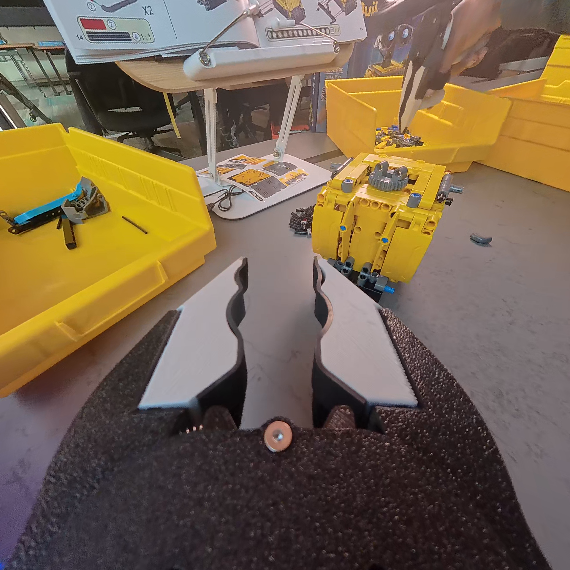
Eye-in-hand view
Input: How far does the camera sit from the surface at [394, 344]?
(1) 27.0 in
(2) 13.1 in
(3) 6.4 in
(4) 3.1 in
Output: 4
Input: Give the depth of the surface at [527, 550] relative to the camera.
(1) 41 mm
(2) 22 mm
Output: 1
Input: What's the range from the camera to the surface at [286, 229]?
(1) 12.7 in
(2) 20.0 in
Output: 1
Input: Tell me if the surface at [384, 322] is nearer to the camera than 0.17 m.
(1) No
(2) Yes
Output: 2
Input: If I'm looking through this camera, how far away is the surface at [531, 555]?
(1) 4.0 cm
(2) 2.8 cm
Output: 1
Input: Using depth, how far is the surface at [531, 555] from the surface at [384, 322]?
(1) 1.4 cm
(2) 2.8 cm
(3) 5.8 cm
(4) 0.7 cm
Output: 3
